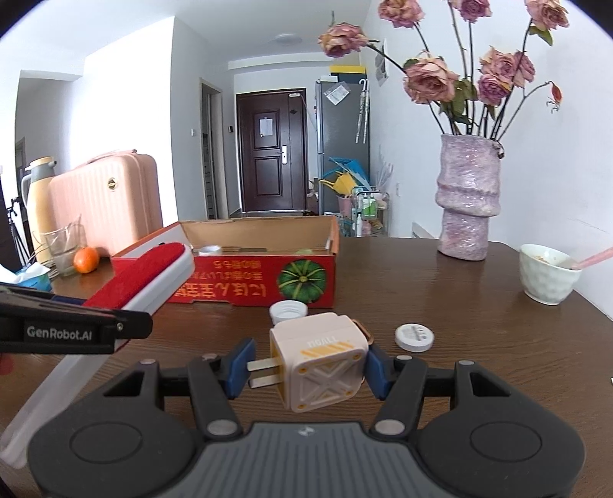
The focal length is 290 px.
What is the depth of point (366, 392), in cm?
22.0
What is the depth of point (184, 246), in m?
0.23
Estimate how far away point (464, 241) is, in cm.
48.3
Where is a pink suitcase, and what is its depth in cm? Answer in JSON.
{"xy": [113, 192], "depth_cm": 48.4}
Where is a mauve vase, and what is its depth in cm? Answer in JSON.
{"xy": [469, 179], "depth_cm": 42.8}
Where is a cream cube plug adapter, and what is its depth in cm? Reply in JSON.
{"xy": [318, 353], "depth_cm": 11.4}
